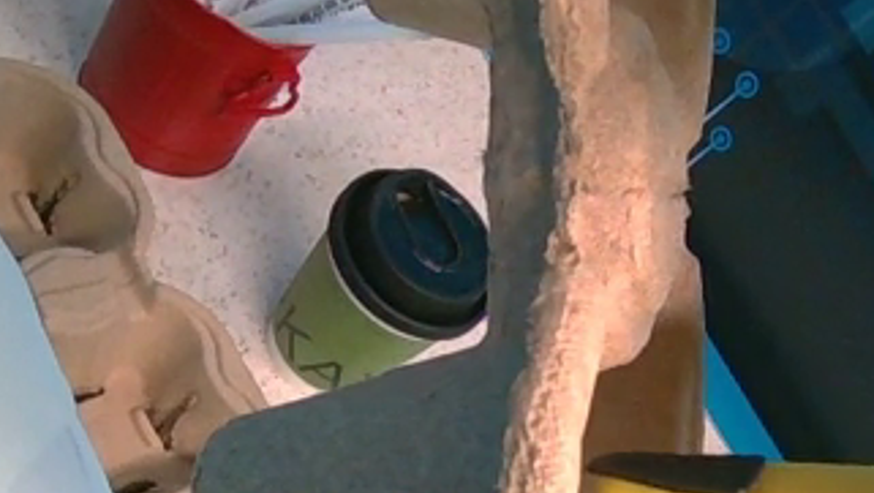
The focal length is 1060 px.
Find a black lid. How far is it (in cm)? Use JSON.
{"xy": [404, 238], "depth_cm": 48.7}
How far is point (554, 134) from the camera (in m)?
0.08
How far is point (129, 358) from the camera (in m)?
0.45
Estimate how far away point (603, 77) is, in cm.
8.2
